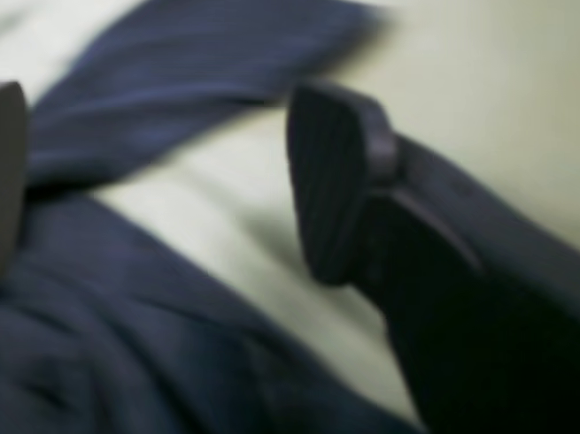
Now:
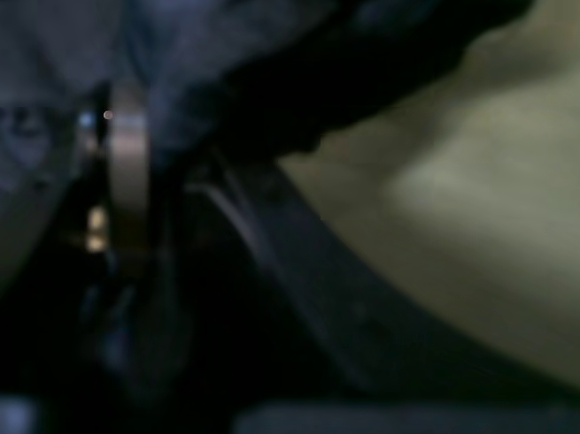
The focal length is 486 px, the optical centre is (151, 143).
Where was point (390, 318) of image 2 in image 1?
on the gripper
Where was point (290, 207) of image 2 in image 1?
on the gripper
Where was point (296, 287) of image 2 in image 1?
on the gripper
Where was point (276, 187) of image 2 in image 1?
on the gripper
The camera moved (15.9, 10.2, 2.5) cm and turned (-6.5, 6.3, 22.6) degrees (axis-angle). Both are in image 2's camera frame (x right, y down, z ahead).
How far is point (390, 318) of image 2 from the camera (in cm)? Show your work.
Match in image 1: it moves with the camera, so can't triangulate
Depth ≈ 5.6 cm
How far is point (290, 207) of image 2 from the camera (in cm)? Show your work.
Match in image 1: it moves with the camera, so can't triangulate
Depth ≈ 7.5 cm
